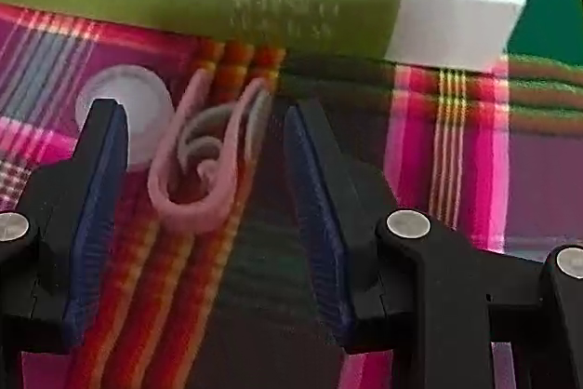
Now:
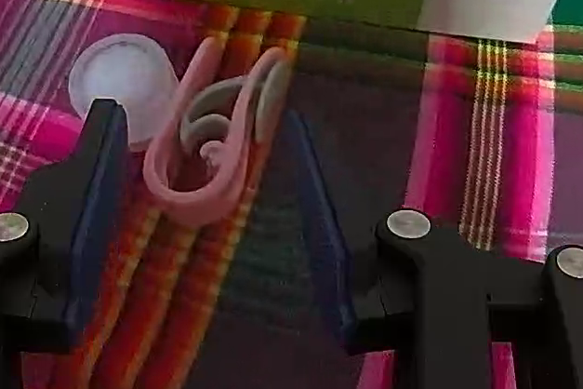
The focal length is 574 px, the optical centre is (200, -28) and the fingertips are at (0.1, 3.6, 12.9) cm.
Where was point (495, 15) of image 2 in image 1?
[454, 48]
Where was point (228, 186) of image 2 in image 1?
[221, 200]
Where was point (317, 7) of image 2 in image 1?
[296, 42]
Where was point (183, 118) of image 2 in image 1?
[180, 140]
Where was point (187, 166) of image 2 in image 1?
[184, 181]
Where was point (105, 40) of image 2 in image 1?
[106, 71]
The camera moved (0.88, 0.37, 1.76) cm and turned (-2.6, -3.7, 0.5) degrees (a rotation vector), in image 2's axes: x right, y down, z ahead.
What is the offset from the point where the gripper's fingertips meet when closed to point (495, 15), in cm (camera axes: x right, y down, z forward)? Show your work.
In image 1: (454, 48)
Lens distortion: too large to triangulate
Depth by eye ≈ 14.1 cm
Right of the camera ≈ 8.0 cm
Down from the camera ≈ 1.2 cm
Offset = (right, down, depth) - fingertips = (8.0, 1.2, 14.1) - (0.1, 3.6, 12.9) = (7.9, -2.4, 1.2) cm
If I closed now, would that point be between the fingertips? no
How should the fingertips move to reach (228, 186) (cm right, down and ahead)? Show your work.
In image 1: (221, 200)
Lens distortion: significant, but it mostly cancels in the depth
Without the rotation = (221, 200) rotated by (2.6, 3.7, -0.5) degrees = (259, 171)
Shift in x = 259 - 228 = 31 px
Pixels from centre = 259 - 200 = 59 px
Depth = (focal length × move right - pixels from centre × move ahead) / shift = (574 × 0.88 - 59 × 1.76) / 31 = (505.12 - 103.84) / 31 = 401.28 / 31 = 12.9 cm
Right of the camera ≈ 0.7 cm
Down from the camera ≈ 5.0 cm
Offset = (right, down, depth) - fingertips = (0.7, 5.0, 12.9) - (0.1, 3.6, 12.9) = (0.6, 1.4, 0.0) cm
If I closed now, would that point be between the fingertips? maybe
